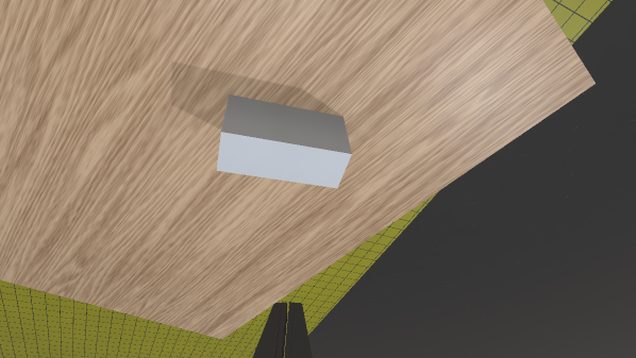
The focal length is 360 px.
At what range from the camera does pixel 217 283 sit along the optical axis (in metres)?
0.392

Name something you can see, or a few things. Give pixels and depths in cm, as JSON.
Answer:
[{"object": "block", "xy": [283, 142], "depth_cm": 21.7}]

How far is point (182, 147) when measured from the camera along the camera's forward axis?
0.266 m

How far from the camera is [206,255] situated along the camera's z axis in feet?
1.173

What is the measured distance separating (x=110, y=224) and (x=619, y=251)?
2.602 m

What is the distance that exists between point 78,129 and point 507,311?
283.3cm

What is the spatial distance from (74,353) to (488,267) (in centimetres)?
207.4

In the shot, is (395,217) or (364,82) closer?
(364,82)

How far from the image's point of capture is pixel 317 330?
247.0cm

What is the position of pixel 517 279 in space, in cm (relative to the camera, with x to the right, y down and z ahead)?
(120.9, 61.1, 219.7)

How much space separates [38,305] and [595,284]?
2862 millimetres

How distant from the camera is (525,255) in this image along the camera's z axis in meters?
2.019

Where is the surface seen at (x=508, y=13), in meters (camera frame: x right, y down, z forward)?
(0.115, -0.100, 0.216)

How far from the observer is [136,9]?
7.85 inches

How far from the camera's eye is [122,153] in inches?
10.47

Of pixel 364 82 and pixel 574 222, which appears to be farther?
pixel 574 222

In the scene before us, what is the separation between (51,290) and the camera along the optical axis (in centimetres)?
37.9

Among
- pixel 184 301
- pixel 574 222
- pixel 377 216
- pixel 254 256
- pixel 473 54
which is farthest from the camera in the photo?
pixel 574 222
